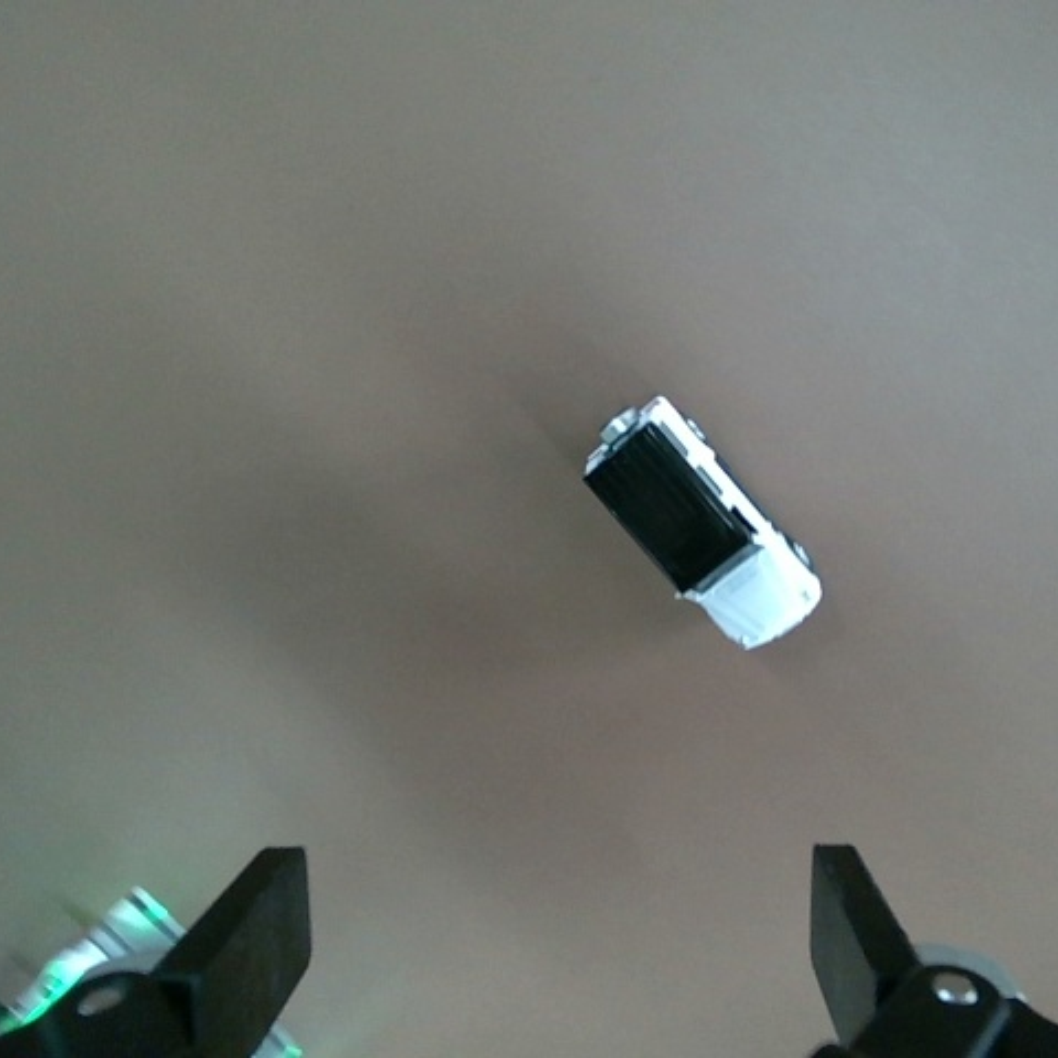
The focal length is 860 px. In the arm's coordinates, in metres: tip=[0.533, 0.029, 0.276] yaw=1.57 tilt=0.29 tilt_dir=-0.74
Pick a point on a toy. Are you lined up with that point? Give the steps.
Toy: at (704, 523)
Spot straight below the gripper: (691, 528)
Offset right in the picture ≈ 0.005 m
Offset up in the picture ≈ 0.003 m
Picture right, in the arm's axes = (cos(yaw), sin(yaw)) = (cos(1.57), sin(1.57)) = (0.001, 1.000)
Picture up, in the arm's axes = (-sin(yaw), cos(yaw)) = (-1.000, 0.001)
Move = offset right × picture right + offset up × picture up = 0.005 × (0.001, 1.000) + 0.003 × (-1.000, 0.001) = (-0.003, 0.005) m
Target = tip + move = (0.533, 0.029) + (-0.003, 0.005) = (0.530, 0.034) m
Distance to move = √((-0.003)² + 0.005²) = 0.006 m
Lined up (within 0.02 m)? 0.006 < 0.02, so yes
